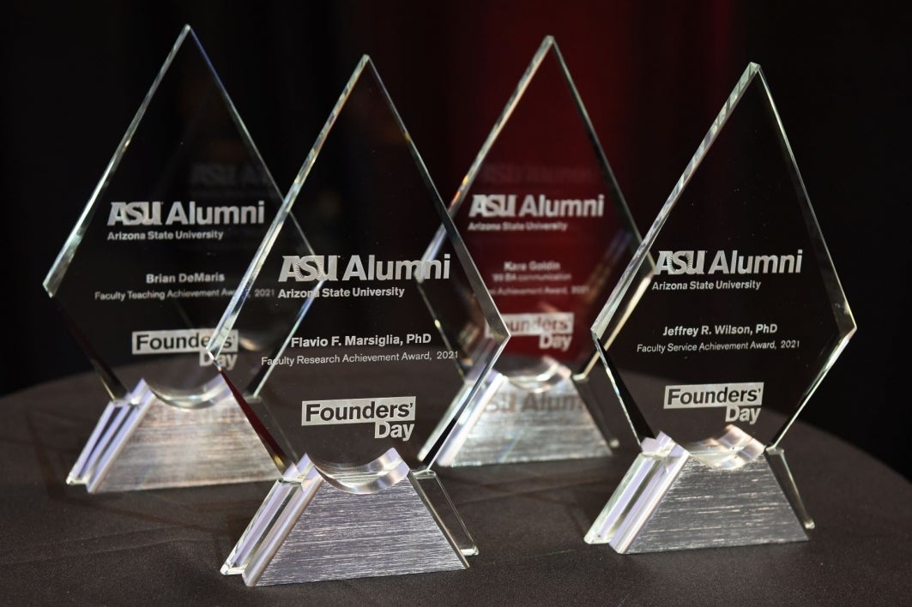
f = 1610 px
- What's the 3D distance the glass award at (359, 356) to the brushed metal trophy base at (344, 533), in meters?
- Just about 0.083 m.
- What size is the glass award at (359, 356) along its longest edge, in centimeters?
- close to 24.4 cm
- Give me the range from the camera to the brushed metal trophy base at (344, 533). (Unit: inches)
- The camera is 29.5 in from the brushed metal trophy base at (344, 533).
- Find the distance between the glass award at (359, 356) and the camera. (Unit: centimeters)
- About 75.7 cm.
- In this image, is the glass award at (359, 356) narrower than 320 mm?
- yep
